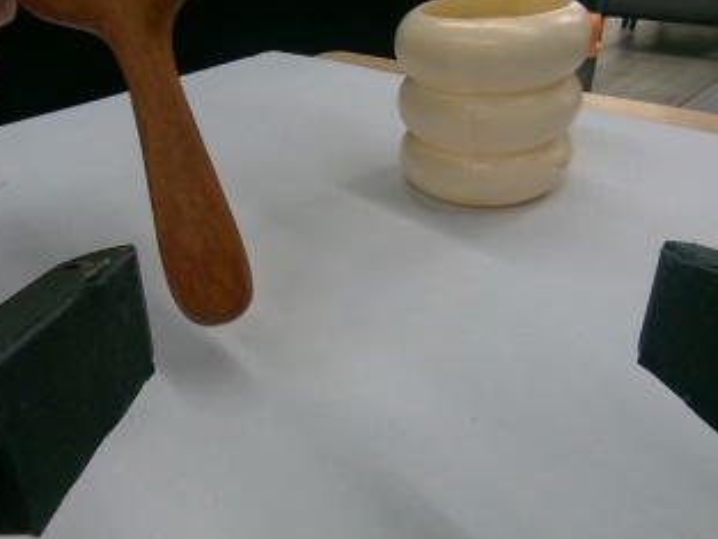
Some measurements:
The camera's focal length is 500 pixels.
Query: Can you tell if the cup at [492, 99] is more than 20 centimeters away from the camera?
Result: Yes
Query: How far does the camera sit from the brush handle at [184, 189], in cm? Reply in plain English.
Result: Approximately 16.7 centimeters.
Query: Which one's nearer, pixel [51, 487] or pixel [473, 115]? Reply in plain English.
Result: Pixel [51, 487], by the look of it.
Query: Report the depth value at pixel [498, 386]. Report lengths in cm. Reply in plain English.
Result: 18.5 centimeters from the camera.
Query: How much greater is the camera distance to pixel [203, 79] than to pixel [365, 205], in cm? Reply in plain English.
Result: Pixel [203, 79] sits 26.2 centimeters further back.
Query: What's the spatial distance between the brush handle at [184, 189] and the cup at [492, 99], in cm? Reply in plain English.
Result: They're about 16.1 centimeters apart.
